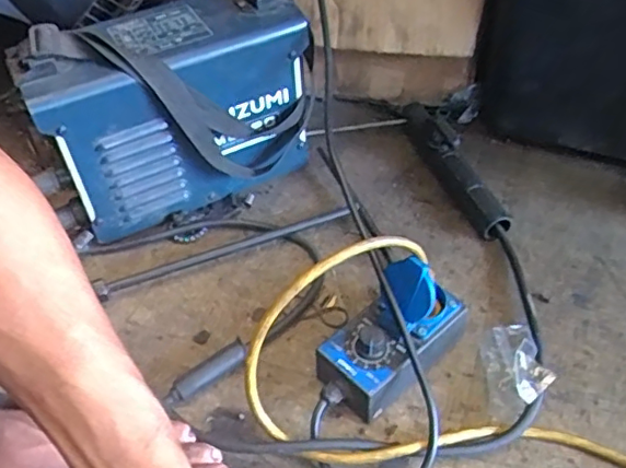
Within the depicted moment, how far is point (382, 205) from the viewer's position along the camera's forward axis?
2.178 ft

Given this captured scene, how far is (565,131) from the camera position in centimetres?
68.2

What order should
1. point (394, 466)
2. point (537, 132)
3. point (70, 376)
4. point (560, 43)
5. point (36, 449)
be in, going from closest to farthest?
point (70, 376)
point (36, 449)
point (394, 466)
point (560, 43)
point (537, 132)

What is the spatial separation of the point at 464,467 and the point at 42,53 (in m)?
0.485

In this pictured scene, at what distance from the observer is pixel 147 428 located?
305 mm

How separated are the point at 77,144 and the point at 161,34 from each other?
0.132 meters

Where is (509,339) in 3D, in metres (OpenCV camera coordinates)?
(0.161, 0.087, 0.520)

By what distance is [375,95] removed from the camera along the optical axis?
767 mm

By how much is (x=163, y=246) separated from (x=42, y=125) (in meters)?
0.167

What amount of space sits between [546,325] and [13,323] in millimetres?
430

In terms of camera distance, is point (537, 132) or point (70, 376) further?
point (537, 132)

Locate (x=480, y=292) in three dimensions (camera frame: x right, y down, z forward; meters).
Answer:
(0.155, 0.054, 0.582)

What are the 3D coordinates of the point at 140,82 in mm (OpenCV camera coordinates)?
(-151, -133, 555)

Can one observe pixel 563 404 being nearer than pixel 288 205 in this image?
Yes

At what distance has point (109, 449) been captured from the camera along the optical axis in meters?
0.299

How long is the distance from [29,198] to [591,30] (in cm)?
51.2

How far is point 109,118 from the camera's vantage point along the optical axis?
564mm

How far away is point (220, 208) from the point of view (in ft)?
2.205

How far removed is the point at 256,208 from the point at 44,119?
0.735 ft

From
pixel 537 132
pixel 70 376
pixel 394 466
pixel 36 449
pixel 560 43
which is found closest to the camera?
pixel 70 376

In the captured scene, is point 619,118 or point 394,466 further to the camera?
point 619,118

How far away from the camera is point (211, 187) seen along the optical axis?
664 mm

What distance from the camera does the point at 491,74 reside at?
68.6 cm
